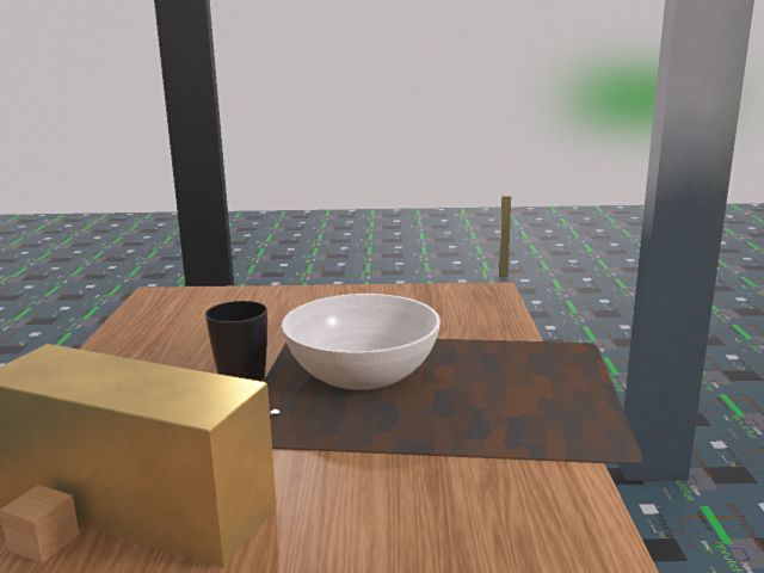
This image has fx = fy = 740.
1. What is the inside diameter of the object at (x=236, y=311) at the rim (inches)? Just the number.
2
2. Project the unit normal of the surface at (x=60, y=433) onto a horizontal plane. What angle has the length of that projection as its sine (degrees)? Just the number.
90
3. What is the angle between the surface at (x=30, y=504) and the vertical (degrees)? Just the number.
90
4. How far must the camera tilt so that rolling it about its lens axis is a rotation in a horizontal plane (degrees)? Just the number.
71
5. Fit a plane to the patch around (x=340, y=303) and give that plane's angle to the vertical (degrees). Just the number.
12
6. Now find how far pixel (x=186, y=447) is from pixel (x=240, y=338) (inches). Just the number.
10
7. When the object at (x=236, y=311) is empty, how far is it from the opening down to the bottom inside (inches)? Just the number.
3
